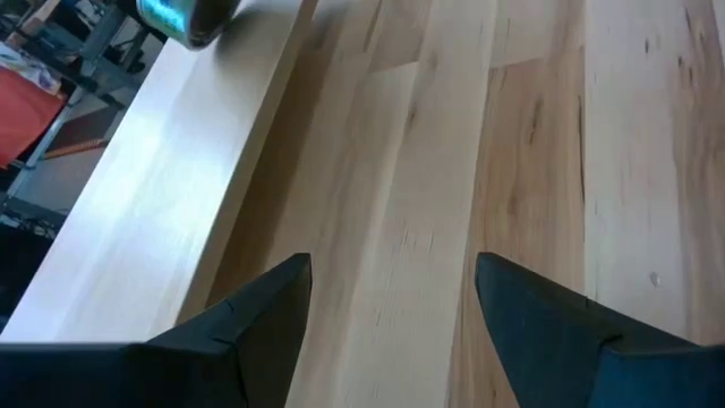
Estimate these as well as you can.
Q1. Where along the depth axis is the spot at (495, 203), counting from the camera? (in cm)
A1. 15.8 cm

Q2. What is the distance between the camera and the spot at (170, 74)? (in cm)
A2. 31.5 cm

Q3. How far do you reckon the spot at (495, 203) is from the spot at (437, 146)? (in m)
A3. 0.046 m

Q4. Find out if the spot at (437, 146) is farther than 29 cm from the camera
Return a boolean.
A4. False

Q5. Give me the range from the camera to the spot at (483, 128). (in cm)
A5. 17.8 cm

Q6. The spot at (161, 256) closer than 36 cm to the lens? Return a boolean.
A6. True

